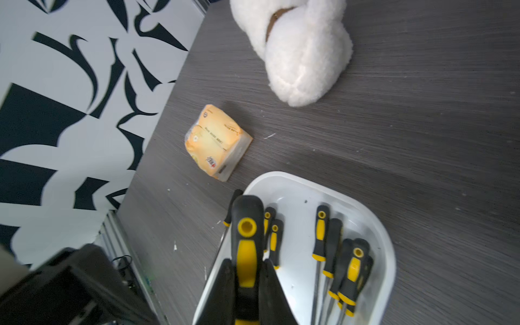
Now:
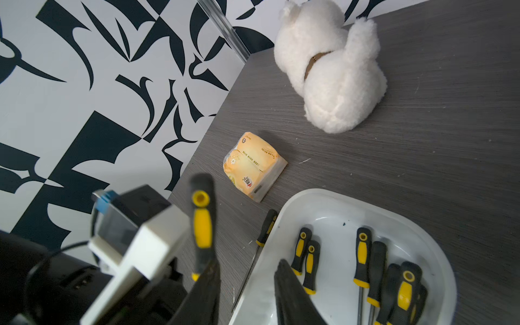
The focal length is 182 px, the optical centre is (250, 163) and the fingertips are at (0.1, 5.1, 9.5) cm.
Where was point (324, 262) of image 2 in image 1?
[287, 239]
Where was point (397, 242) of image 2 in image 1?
[351, 217]
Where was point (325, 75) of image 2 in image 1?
[285, 39]
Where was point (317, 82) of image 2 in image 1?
[277, 48]
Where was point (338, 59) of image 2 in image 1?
[300, 19]
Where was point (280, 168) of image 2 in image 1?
[244, 145]
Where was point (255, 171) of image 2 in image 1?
[219, 149]
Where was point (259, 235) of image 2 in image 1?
[226, 215]
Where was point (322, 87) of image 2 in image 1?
[283, 54]
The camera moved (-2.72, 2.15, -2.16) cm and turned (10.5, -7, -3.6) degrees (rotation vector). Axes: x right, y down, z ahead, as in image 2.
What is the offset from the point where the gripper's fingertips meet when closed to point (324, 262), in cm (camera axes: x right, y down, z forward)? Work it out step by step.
Same point in image 1: (287, 239)
Lens distortion: small
With the camera's turn undone = (287, 239) rotated by (-10.5, 7, 3.6) degrees = (309, 289)
Parallax in y = 289 - 262 = 27 px
Pixels from centre = 289 - 163 = 126 px
Depth = (focal length · move down - pixels from centre · move ahead) / parallax = (182 · 2.15 - 126 · (-2.16)) / 27 = (391.3 - (-272.16)) / 27 = 663.46 / 27 = 24.6 cm
Right of the camera ≈ 10.0 cm
Down from the camera ≈ 12.4 cm
From the fingertips = (right, down, depth) - fingertips = (10.0, 12.4, 24.6) - (0.1, 5.1, 9.5) = (9.9, 7.3, 15.1) cm
Between the fingers? no
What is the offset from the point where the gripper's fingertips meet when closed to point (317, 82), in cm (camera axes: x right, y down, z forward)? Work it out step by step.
Same point in image 1: (277, 48)
Lens distortion: small
With the camera's turn undone = (277, 48) rotated by (-10.5, 7, 3.6) degrees = (303, 90)
Parallax in x = 303 - 317 = -14 px
Pixels from centre = 303 - 250 = 53 px
Depth = (focal length · move right - pixels from centre · move ahead) / parallax = (182 · (-2.72) - 53 · (-2.16)) / (-14) = (-495.04 - (-114.48)) / (-14) = -380.56 / (-14) = 27.2 cm
Right of the camera ≈ 10.0 cm
Down from the camera ≈ -11.4 cm
From the fingertips = (right, down, depth) - fingertips = (10.0, -11.4, 27.2) - (0.1, 5.1, 9.5) = (9.9, -16.5, 17.7) cm
Between the fingers? no
